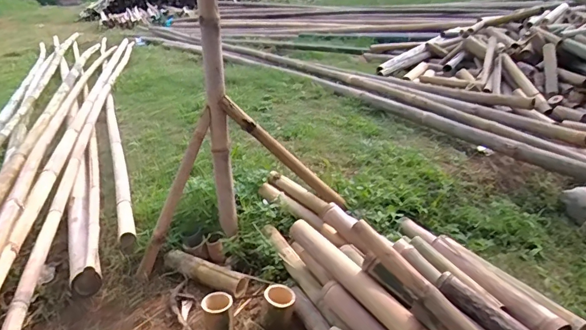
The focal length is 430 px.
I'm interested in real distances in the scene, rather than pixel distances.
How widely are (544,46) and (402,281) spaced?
6.412ft

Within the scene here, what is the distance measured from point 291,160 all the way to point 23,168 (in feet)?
3.25

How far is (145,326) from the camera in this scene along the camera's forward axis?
1197mm

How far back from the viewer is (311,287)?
1.24 m

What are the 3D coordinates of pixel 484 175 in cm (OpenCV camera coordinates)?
(75.0, 4.2, 172.0)

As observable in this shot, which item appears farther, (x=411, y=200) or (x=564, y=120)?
(x=564, y=120)

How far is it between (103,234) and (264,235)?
0.54m

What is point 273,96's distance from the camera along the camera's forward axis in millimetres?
2604

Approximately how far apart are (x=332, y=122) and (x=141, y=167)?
1.00m

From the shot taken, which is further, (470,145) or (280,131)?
(280,131)

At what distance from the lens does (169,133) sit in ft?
7.09

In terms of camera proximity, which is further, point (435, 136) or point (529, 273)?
point (435, 136)

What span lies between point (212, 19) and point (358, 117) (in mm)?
1266

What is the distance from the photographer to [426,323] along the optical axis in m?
0.95

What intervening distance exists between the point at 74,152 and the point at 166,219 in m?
0.78

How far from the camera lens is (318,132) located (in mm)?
2164

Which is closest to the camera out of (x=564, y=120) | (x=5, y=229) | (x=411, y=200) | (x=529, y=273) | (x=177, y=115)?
(x=5, y=229)

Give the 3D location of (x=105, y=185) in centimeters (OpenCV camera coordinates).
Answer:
(-72.5, 8.0, 165.2)

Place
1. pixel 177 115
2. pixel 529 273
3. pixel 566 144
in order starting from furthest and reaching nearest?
pixel 177 115, pixel 566 144, pixel 529 273

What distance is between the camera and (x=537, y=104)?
209.9cm

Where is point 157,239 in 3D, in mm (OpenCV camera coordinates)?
(-412, 228, 1316)

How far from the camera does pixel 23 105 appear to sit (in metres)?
2.51

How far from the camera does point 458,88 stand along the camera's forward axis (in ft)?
8.17
